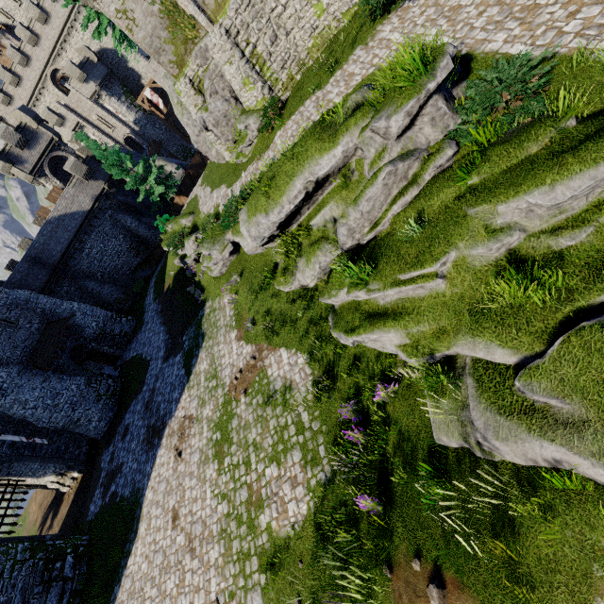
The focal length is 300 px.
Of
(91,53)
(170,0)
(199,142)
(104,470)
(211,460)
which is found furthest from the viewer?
(91,53)

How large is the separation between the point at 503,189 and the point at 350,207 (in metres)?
3.48

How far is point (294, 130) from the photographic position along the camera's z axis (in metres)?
13.7

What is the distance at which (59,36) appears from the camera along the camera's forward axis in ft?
130

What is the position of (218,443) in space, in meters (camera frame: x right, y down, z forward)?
(-3.56, 6.02, 12.88)

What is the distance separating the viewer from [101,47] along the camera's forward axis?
41656mm

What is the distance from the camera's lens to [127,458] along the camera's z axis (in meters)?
19.1

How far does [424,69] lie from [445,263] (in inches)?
177

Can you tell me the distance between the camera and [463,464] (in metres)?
5.75

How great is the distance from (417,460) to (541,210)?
18.5 feet

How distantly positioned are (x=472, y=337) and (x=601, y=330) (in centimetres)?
169

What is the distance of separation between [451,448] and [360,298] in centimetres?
388

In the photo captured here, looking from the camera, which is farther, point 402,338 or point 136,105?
point 136,105

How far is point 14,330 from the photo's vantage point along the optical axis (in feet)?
78.5

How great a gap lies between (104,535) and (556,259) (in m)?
24.0

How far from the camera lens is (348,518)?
7738mm

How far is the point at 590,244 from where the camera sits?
4879 mm

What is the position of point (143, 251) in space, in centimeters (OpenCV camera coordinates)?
(-1912, -611, 3653)

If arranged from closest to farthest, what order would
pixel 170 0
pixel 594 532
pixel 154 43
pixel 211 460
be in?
pixel 594 532
pixel 211 460
pixel 170 0
pixel 154 43

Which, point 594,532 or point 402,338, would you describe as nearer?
point 594,532

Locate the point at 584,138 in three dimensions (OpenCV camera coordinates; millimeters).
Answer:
(4661, -2700, 4980)

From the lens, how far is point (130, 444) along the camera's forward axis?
1964cm
